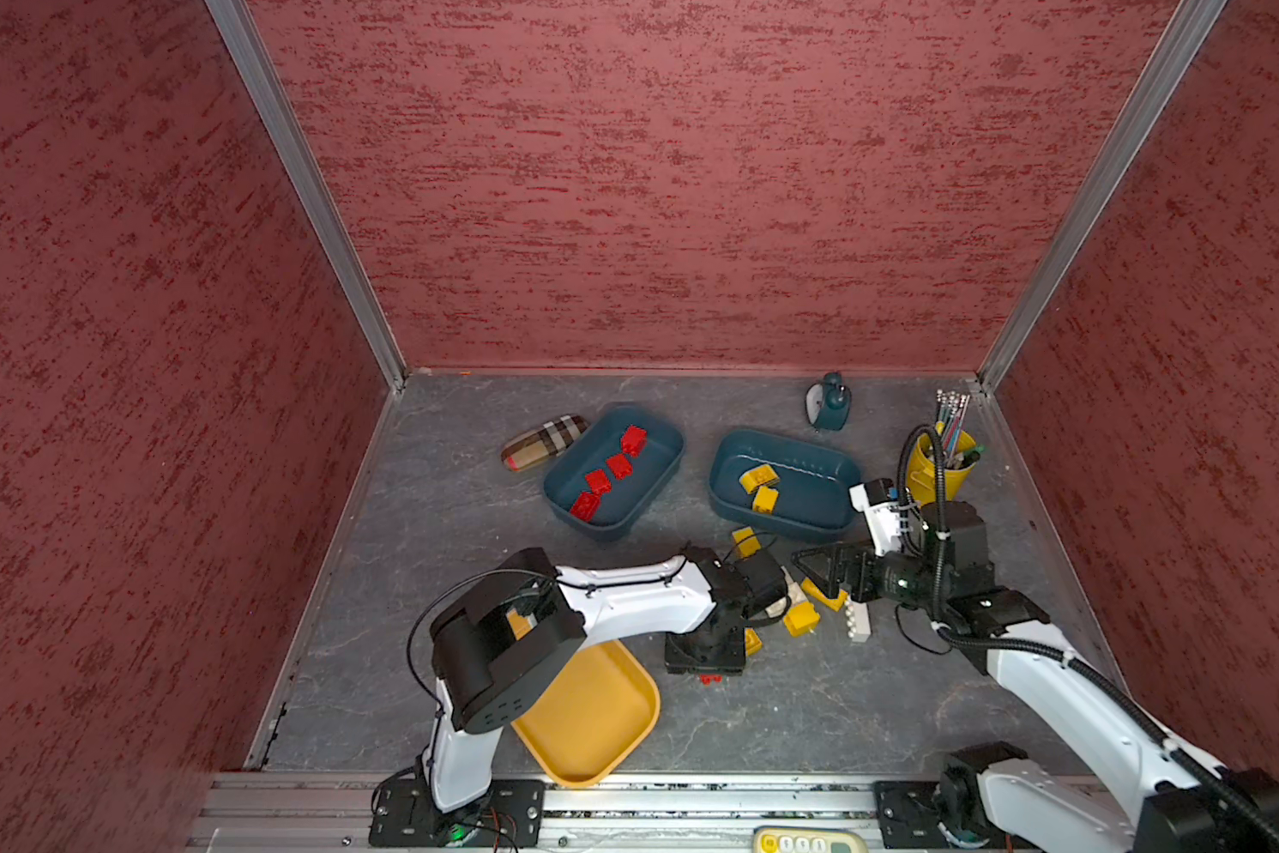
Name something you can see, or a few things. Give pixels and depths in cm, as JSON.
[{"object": "red lego long", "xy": [586, 503], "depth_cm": 101.9}, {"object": "red lego", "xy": [634, 439], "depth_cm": 110.7}, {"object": "yellow lego", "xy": [763, 475], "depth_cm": 107.5}, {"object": "yellow lego", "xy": [802, 617], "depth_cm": 90.0}, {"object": "yellow plastic tray", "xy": [588, 721], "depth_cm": 83.6}, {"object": "plaid fabric pouch", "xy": [542, 442], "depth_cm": 109.6}]
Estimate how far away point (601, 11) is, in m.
0.784
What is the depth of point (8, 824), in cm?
53.1
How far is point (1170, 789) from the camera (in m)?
0.426
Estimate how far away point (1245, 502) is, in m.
0.729
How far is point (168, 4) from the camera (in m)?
0.710
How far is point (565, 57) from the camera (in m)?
0.827
